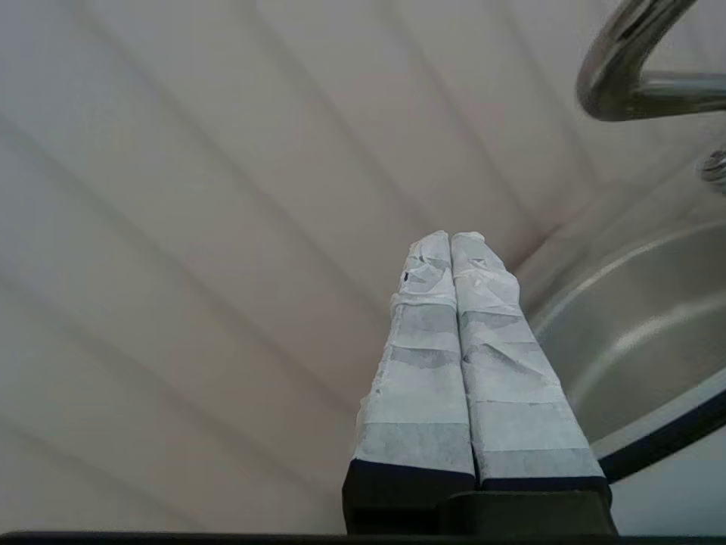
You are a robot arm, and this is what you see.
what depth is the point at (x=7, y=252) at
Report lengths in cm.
approximately 31 centimetres
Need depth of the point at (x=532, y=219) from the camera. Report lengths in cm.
approximately 43 centimetres
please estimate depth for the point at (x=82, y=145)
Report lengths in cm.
approximately 31 centimetres
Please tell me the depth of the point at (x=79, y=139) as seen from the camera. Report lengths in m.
approximately 0.30 metres
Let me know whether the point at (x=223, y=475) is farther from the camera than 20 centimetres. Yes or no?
yes
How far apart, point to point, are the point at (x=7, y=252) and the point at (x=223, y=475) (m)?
approximately 0.22 metres
